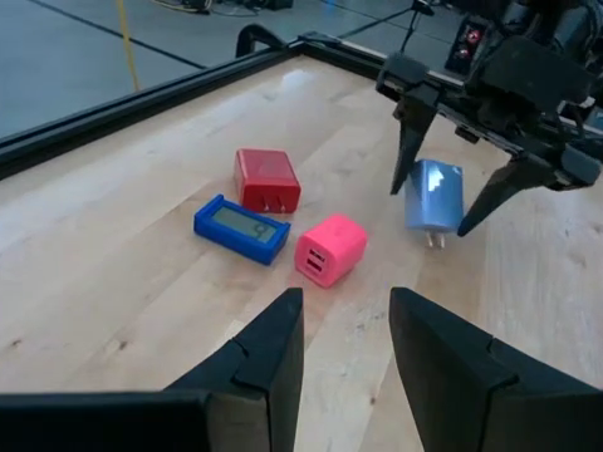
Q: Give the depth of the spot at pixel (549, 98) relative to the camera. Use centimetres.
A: 26.0 cm
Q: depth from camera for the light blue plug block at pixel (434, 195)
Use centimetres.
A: 32.9 cm
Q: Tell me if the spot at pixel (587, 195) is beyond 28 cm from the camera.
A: Yes
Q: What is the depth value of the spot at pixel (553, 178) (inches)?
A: 12.2 in
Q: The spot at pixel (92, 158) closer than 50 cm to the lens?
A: Yes
